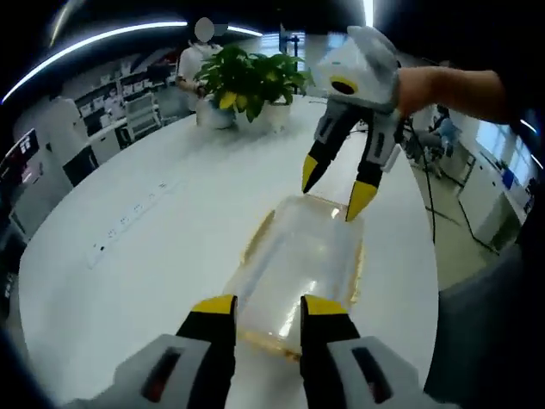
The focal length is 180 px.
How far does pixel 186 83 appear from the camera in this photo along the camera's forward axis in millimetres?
973

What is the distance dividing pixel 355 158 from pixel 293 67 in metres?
0.34

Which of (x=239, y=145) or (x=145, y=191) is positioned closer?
(x=145, y=191)

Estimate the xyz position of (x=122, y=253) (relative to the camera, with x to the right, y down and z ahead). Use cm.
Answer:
(-26.9, 8.5, 23.5)

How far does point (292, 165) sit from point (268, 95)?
10.07 inches

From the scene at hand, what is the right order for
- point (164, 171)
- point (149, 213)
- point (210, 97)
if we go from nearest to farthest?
point (149, 213)
point (164, 171)
point (210, 97)

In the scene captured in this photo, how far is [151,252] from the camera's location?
24.3 cm

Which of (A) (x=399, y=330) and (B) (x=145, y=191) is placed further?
(B) (x=145, y=191)

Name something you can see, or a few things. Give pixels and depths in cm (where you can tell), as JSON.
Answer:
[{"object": "clear plastic container", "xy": [300, 261]}, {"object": "white round table", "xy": [169, 257], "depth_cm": 24.0}, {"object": "person", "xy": [196, 63], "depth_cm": 90.4}]

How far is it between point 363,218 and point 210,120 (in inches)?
26.06

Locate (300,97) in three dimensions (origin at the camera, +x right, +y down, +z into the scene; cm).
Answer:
(24.6, -92.0, 136.2)

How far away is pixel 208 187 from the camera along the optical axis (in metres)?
0.37

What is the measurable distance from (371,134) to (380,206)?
0.22 meters

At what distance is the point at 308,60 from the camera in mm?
4035

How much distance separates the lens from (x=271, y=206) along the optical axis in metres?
0.33

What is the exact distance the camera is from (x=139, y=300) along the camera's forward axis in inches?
7.03

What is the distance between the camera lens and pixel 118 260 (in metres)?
0.22

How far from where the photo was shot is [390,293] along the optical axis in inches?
7.54
